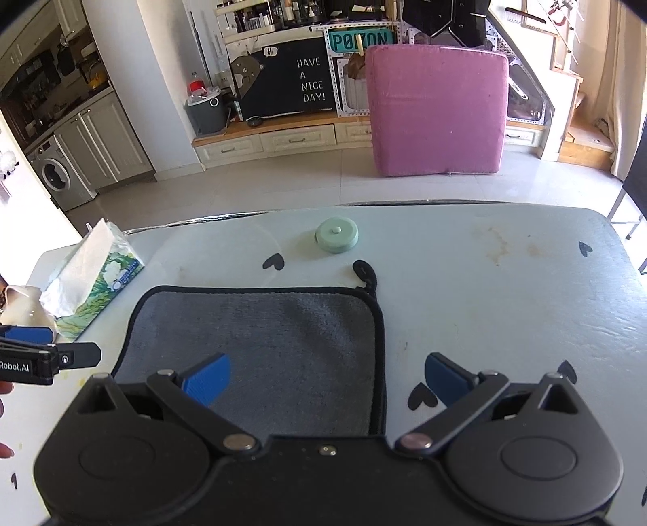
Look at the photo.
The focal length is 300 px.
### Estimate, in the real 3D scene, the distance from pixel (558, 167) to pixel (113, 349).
roughly 244.2 cm

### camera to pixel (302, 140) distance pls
roughly 177.7 cm

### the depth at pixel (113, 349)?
roughly 31.7 cm

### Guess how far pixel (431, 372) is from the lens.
roughly 12.0 cm

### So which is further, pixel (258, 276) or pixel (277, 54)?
pixel (277, 54)

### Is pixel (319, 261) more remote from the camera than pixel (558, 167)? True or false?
false

